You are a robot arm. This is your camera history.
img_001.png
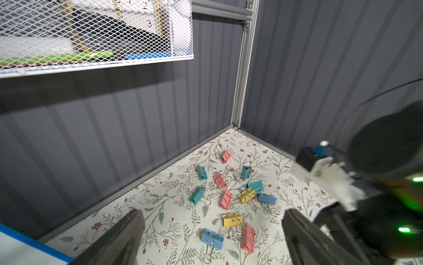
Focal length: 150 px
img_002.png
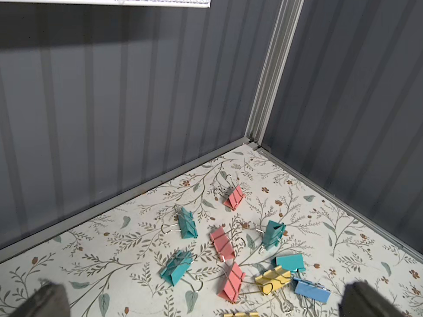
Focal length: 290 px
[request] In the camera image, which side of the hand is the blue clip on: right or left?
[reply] left
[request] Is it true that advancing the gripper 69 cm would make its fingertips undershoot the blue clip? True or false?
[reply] false
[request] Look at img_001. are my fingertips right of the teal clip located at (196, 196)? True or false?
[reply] true
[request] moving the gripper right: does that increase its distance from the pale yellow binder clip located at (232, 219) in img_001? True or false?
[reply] false
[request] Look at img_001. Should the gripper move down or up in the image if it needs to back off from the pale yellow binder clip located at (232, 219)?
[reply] up
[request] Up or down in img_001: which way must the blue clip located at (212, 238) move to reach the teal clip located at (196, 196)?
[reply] up
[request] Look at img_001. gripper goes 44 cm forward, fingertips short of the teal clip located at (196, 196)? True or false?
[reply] false
